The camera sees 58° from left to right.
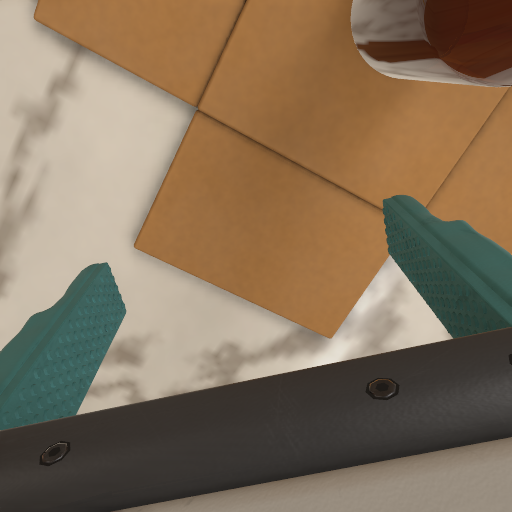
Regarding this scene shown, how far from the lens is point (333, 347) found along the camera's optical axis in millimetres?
309

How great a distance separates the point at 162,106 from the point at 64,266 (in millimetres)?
116

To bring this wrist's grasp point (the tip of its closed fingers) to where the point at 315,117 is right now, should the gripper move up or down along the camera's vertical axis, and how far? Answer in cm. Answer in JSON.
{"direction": "up", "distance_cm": 7.4}

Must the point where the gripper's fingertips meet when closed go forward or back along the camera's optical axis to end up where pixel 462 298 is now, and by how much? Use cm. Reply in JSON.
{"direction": "back", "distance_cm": 7.2}

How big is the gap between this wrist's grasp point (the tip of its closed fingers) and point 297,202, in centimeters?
8.9

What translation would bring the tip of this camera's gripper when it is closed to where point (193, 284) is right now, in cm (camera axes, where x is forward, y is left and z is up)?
(10.4, 3.7, -1.7)

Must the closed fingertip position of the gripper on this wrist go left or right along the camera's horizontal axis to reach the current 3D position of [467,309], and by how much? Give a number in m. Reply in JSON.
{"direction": "right", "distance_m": 0.054}

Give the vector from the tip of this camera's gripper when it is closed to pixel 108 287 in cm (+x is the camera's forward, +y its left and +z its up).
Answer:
(-0.7, 5.4, -1.2)

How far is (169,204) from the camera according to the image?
0.264m

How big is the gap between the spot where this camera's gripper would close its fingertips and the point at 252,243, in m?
0.088

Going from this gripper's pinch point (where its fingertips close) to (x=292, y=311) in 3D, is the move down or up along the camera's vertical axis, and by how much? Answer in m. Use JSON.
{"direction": "down", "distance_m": 0.035}

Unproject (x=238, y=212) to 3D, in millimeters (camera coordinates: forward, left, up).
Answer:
(266, 10, 25)

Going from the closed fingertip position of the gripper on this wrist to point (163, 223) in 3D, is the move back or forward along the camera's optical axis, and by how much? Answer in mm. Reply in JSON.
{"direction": "forward", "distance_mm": 82}

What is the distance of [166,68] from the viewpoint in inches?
9.28

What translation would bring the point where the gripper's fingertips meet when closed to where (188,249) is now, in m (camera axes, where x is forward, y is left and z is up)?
(0.089, 0.037, 0.005)

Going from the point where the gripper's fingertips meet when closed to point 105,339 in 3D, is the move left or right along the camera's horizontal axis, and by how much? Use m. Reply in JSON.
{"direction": "left", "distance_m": 0.051}

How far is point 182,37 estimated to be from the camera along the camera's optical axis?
0.756 ft

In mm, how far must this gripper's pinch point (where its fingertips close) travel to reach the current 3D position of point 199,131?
96

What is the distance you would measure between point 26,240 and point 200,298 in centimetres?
11.0
